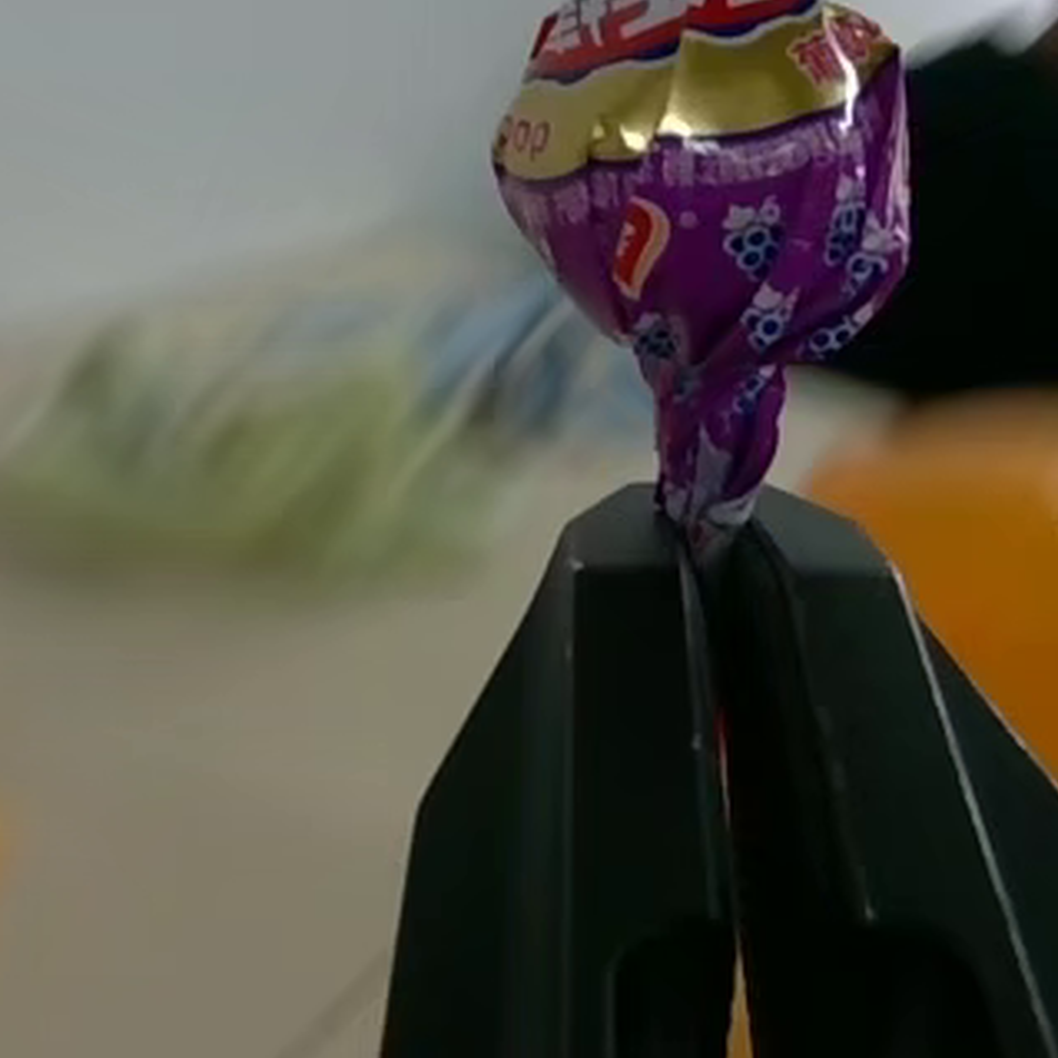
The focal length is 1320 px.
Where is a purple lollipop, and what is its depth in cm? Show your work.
Pixel: (701, 174)
Edge pixels: (577, 300), (902, 127)
Size in pixels = √((902 - 577)² + (300 - 127)²) = 368 px
True size ≈ 2.4 cm
Depth = focal length × true size / size in pixels = 1320 × 2.4 / 368 = 8.6 cm
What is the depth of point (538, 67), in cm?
9.1
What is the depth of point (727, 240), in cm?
8.1
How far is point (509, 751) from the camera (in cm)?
6.7
